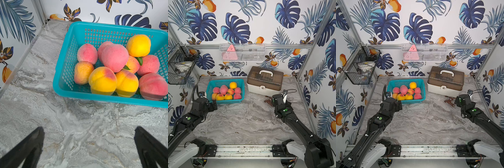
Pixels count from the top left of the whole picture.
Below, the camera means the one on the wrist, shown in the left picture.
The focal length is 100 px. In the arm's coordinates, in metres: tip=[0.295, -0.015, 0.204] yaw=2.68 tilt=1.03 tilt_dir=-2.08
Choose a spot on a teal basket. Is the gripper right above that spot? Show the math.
Teal basket: at (132, 102)
Spot straight below the gripper: (84, 138)
Offset right in the picture ≈ 0.102 m
Offset up in the picture ≈ 0.061 m
Picture right, in the arm's axes = (cos(yaw), sin(yaw)) = (cos(2.68), sin(2.68)) = (-0.895, 0.445)
Picture up, in the arm's axes = (-sin(yaw), cos(yaw)) = (-0.445, -0.895)
Move = offset right × picture right + offset up × picture up = 0.102 × (-0.895, 0.445) + 0.061 × (-0.445, -0.895) = (-0.118, -0.009) m
Target = tip + move = (0.295, -0.015) + (-0.118, -0.009) = (0.177, -0.024) m
Distance to move = √((-0.118)² + (-0.009)²) = 0.118 m
Lined up (within 0.02 m)? 0.118 ≥ 0.02, so no
